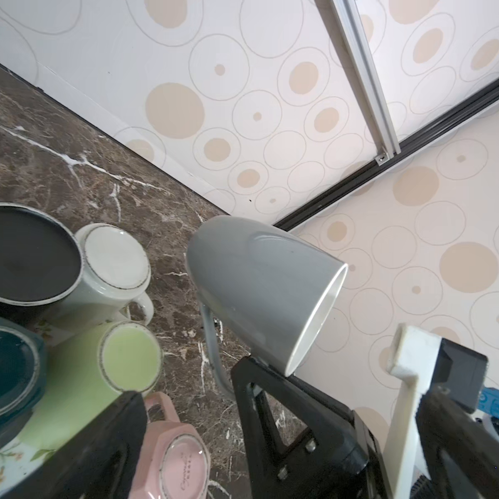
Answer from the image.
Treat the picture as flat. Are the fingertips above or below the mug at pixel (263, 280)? Below.
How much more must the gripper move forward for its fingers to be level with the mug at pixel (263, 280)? 3 in.
